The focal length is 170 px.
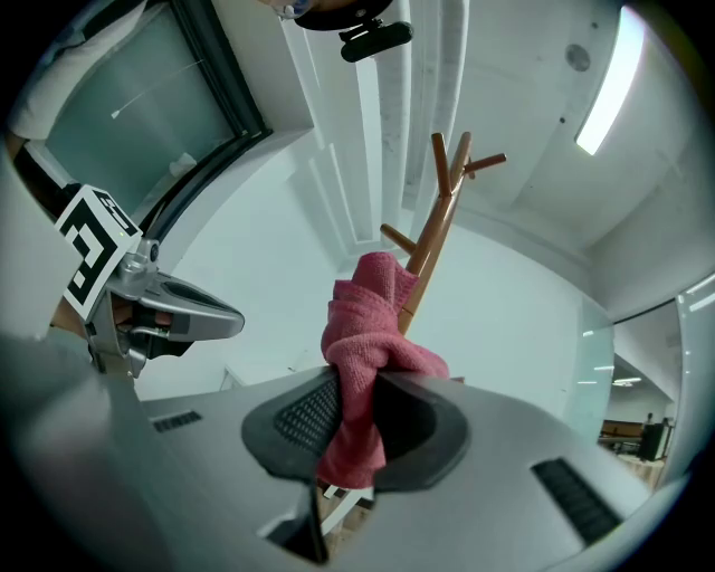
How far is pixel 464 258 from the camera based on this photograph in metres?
1.249

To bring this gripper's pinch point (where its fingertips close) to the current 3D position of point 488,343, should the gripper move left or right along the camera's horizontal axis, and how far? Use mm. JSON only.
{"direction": "right", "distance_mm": 930}

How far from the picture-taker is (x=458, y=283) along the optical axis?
45.93 inches

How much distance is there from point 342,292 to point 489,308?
1404 millimetres

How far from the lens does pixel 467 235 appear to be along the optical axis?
1.351 metres

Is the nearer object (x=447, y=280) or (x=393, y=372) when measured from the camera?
(x=393, y=372)

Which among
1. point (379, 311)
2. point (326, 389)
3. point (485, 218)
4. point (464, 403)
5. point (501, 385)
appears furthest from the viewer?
point (485, 218)

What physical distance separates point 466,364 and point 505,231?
141.9 centimetres

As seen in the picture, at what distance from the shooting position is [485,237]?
1347 mm

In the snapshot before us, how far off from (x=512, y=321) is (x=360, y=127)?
5.099ft

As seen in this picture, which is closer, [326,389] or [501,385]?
[326,389]

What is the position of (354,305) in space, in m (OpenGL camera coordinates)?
(-0.002, -0.014, -0.108)

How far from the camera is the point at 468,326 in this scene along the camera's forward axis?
104.2cm

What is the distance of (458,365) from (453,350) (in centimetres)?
11.2

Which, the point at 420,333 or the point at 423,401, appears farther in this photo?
the point at 420,333

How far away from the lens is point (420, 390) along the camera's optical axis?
0.068m

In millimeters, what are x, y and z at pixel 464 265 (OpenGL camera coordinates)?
(852, 152, -1226)

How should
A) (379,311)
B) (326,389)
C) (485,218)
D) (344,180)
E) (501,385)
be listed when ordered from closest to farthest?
(326,389), (379,311), (344,180), (501,385), (485,218)

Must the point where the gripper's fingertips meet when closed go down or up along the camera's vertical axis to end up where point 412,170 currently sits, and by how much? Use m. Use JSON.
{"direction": "up", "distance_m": 0.655}

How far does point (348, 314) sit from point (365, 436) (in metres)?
0.085

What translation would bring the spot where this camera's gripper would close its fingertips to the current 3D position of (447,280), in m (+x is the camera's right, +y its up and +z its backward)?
(0.672, 0.077, -1.069)

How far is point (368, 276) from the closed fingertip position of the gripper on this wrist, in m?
0.060

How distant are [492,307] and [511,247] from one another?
75.7cm

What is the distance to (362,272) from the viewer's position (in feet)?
0.383

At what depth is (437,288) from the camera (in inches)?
45.50

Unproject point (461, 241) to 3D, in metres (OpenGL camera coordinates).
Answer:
(0.907, 0.372, -1.320)

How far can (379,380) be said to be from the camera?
9.3 cm
